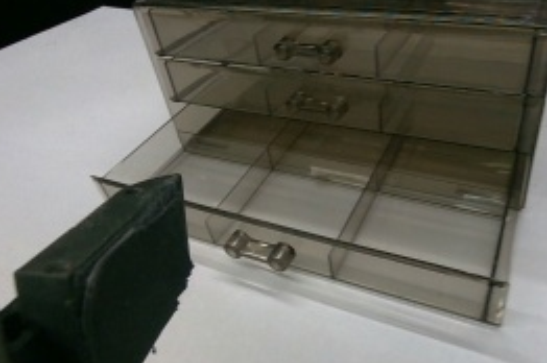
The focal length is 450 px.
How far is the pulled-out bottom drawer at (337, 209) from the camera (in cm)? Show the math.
Physical size ≈ 22.4 cm
Opposite edges: (108, 172), (506, 238)
Size in pixels = √((506 − 108)² + (238 − 172)²) = 403 px
Distance from the camera = focal length × physical size / size in pixels = 450 × 22.4 / 403 = 25.0 cm
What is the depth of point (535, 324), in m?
0.197
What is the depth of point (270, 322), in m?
0.210
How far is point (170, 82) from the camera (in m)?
0.297
